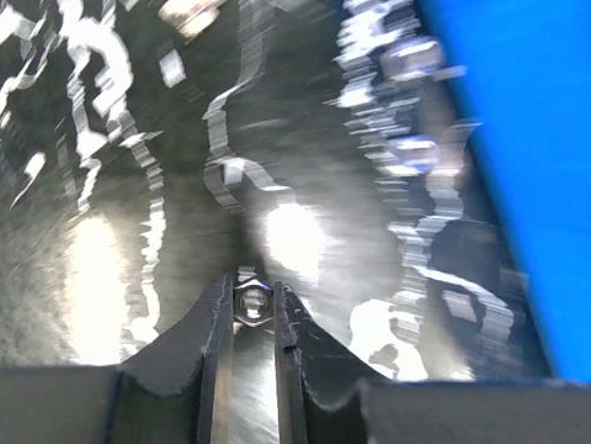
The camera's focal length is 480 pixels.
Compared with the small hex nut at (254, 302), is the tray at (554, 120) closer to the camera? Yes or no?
Yes.
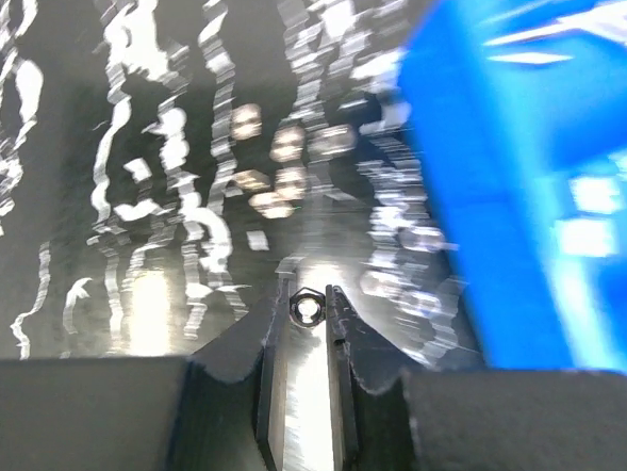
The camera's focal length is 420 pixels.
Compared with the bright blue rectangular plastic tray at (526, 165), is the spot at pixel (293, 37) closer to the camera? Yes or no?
No.
